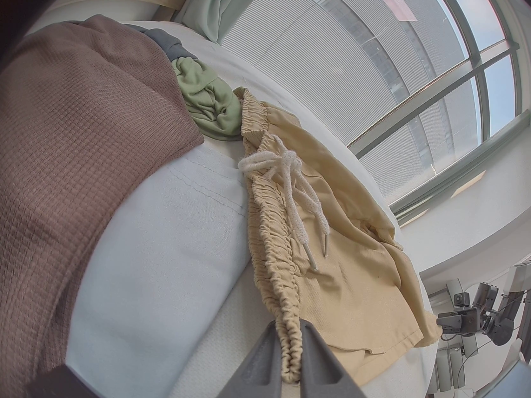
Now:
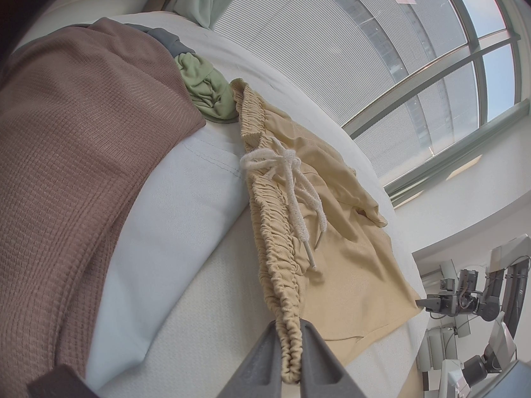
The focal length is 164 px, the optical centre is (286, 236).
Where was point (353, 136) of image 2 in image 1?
[358, 156]
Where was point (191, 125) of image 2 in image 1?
[183, 142]
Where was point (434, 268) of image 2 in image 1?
[441, 288]
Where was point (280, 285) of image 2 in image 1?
moved
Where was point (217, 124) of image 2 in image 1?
[219, 141]
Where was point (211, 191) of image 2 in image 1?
[206, 238]
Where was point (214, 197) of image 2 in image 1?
[210, 246]
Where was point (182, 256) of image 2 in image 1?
[164, 345]
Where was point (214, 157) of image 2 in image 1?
[212, 185]
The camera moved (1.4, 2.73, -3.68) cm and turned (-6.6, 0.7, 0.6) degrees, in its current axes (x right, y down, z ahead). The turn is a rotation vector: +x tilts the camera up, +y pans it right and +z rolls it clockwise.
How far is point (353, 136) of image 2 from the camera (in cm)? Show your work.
In image 1: (358, 156)
Lens distortion: too large to triangulate
Estimated depth: about 122.1 cm
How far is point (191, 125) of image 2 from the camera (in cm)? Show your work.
In image 1: (183, 142)
Lens distortion: too large to triangulate
Estimated depth: about 11.8 cm
